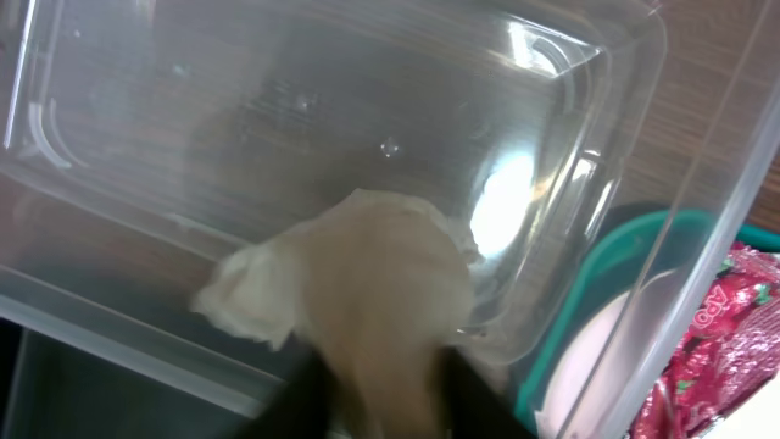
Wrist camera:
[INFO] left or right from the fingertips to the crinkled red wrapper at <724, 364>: right
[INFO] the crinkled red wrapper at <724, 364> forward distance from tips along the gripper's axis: 5.9 cm
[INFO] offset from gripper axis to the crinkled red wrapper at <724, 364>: right 15.0 cm, down 6.3 cm
